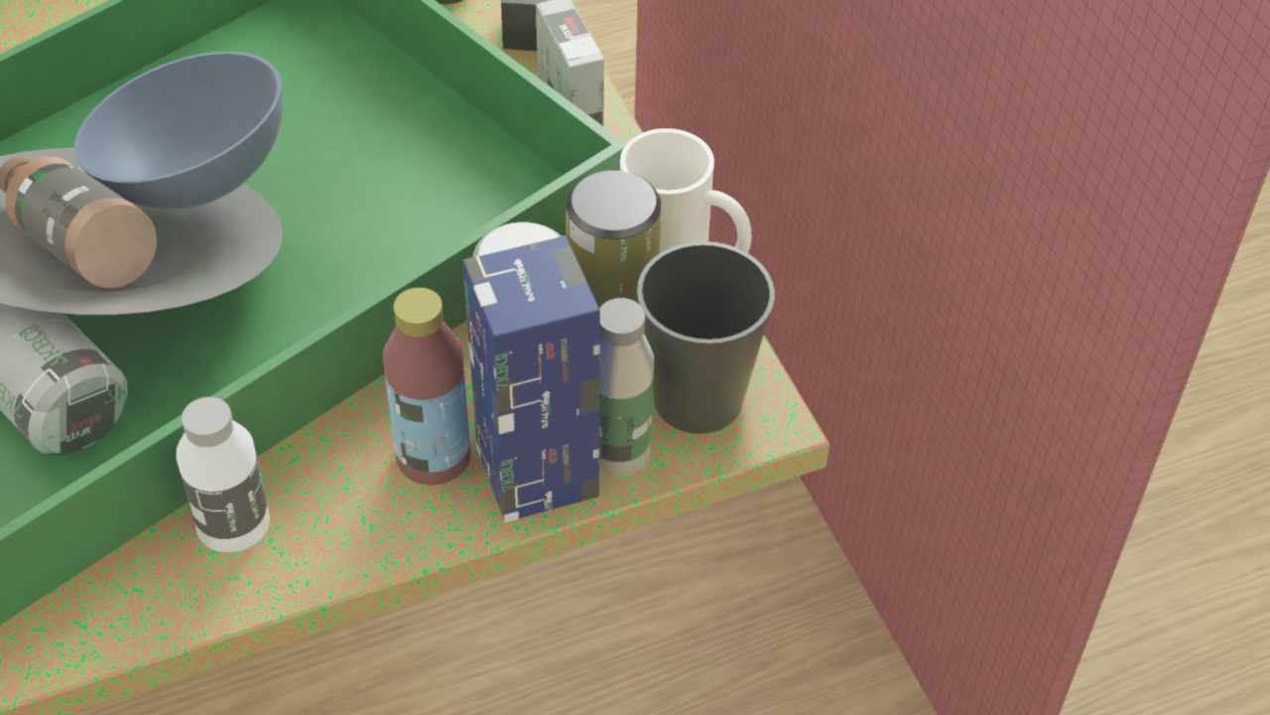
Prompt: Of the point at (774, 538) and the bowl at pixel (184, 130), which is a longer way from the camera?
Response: The point at (774, 538).

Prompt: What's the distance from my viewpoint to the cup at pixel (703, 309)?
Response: Roughly 130 centimetres.

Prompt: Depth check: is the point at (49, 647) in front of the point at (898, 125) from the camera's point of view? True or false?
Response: True.

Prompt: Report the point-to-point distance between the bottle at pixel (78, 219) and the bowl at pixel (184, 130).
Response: Roughly 19 centimetres.

